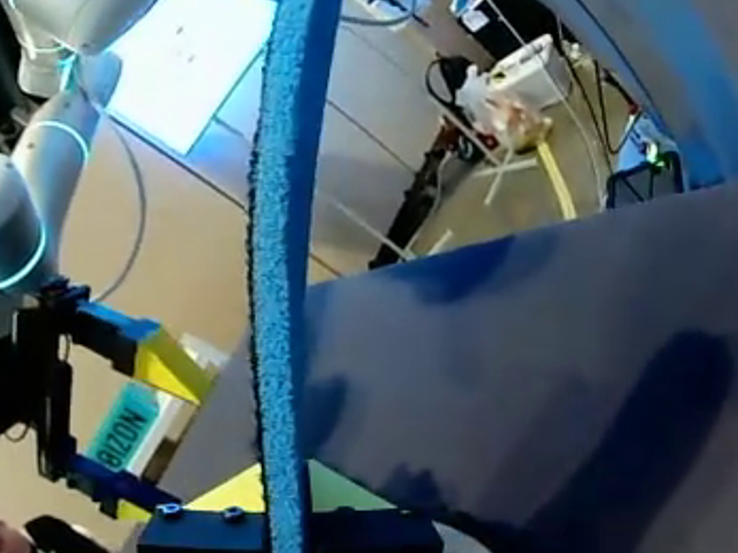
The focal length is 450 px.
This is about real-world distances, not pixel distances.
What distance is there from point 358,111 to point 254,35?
0.944 meters

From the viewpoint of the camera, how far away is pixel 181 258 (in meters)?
1.955

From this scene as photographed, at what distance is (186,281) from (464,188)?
1.481m

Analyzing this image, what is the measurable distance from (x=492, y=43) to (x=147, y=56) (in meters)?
1.756

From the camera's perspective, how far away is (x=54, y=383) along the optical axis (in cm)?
20.4

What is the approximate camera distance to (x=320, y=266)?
2.264 m

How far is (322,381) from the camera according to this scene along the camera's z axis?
53.8 cm

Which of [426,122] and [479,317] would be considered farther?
[426,122]

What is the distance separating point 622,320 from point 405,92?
8.671ft

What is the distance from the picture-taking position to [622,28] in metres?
0.462

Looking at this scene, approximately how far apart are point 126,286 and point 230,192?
2.182 ft

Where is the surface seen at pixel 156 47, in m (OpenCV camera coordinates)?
(-0.828, -0.955, 1.519)

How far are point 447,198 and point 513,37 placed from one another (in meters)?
0.979

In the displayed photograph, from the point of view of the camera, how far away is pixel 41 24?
0.234m

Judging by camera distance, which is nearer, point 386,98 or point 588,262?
point 588,262

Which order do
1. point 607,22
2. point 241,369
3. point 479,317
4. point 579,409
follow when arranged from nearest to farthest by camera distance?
1. point 579,409
2. point 479,317
3. point 607,22
4. point 241,369

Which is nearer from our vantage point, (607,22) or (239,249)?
(607,22)

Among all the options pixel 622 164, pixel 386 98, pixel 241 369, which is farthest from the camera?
pixel 386 98

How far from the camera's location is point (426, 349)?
0.413 metres

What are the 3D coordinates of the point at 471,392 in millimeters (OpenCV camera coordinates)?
(80, 88, 333)

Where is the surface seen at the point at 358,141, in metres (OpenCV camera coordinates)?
(-0.044, -0.757, 2.452)

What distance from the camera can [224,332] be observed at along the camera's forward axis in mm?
2058

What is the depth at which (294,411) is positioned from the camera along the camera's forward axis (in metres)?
0.062
